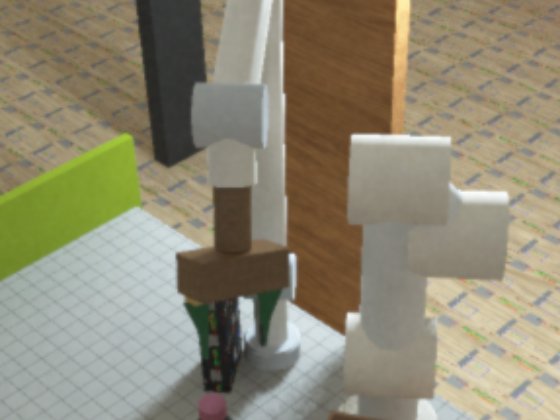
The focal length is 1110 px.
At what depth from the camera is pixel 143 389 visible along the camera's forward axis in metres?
1.61

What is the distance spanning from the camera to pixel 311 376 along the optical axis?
1623 millimetres

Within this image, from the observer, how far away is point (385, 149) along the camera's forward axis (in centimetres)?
128.6

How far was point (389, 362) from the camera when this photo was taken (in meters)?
1.38

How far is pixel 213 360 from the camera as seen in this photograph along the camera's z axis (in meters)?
1.56

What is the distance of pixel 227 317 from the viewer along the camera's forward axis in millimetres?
1530

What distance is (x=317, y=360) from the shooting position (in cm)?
165.0
